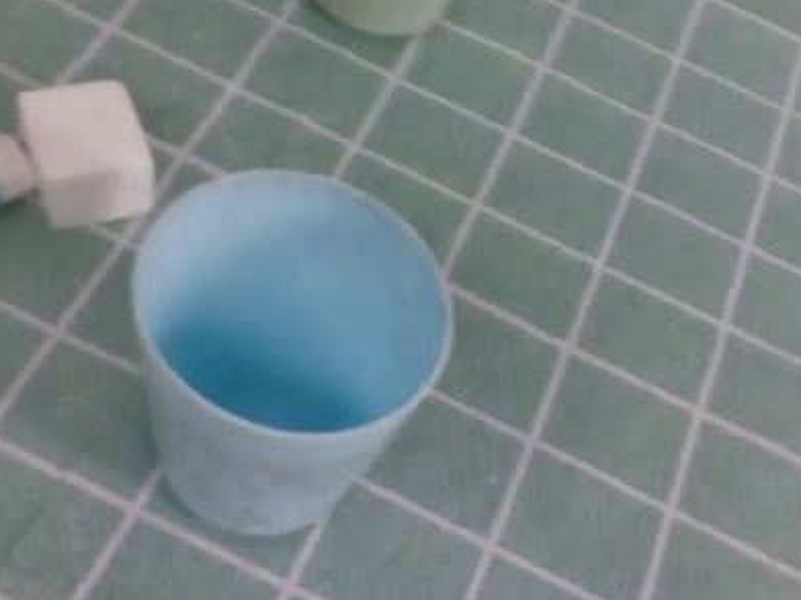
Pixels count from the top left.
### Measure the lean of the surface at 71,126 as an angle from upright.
approx. 84°

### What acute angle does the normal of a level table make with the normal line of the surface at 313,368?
approx. 81°

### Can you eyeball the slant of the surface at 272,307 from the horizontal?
approx. 80°

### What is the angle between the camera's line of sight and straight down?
approx. 36°

